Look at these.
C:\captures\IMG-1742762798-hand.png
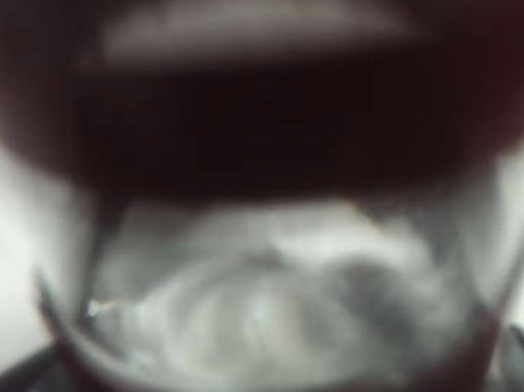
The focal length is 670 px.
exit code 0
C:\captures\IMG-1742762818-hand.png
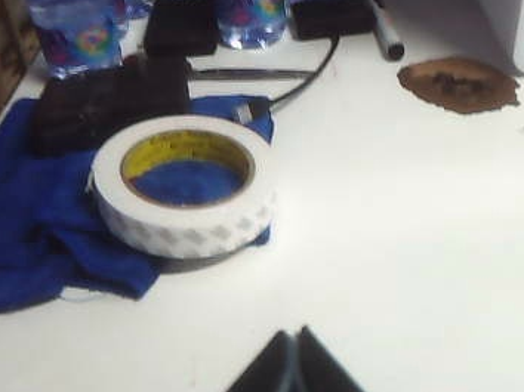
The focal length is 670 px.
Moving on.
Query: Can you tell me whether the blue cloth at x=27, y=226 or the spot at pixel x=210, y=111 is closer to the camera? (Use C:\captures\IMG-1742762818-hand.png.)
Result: the blue cloth at x=27, y=226
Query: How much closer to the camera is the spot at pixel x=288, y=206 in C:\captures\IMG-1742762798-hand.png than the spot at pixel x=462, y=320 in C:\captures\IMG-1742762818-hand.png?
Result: 8 inches
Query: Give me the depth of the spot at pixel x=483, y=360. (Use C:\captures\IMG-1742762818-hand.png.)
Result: 14 inches
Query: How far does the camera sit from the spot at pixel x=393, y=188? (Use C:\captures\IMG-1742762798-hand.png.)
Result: 7 inches
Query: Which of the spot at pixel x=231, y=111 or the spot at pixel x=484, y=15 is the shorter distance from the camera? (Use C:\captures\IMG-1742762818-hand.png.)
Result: the spot at pixel x=231, y=111
